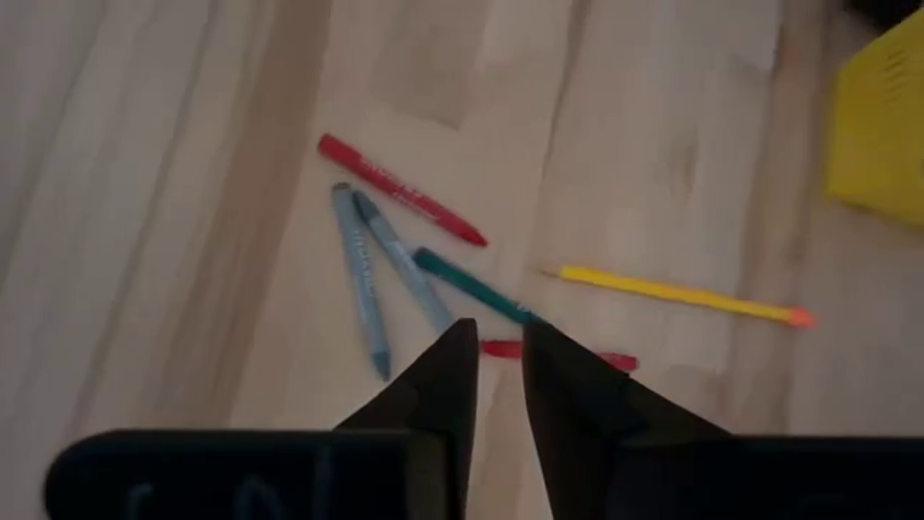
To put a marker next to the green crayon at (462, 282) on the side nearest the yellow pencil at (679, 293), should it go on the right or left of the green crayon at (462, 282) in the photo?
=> right
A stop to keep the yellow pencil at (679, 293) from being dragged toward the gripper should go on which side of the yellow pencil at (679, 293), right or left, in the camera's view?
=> left
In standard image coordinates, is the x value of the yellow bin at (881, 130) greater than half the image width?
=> yes
